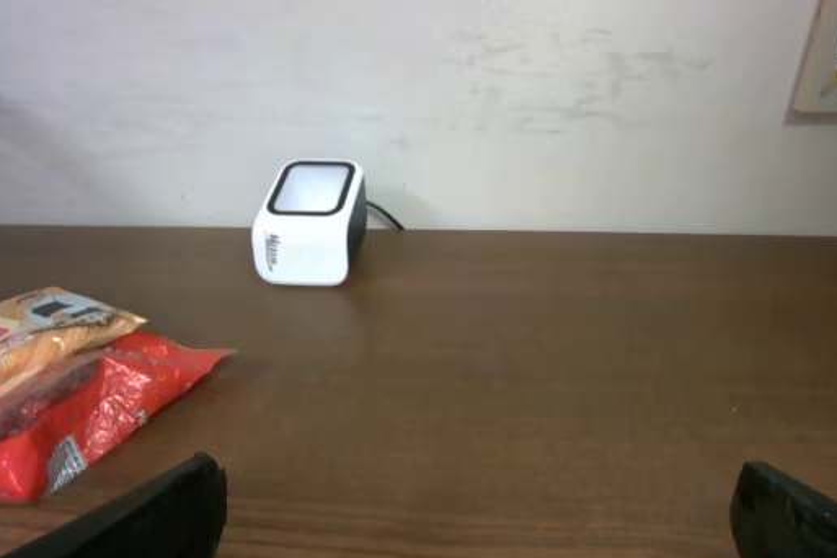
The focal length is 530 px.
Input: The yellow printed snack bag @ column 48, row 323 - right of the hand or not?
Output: No
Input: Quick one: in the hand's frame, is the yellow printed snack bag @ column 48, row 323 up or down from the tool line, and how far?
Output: Down: 0.102 m
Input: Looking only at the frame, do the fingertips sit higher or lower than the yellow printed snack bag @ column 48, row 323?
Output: Lower
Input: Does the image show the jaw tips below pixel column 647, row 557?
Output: No
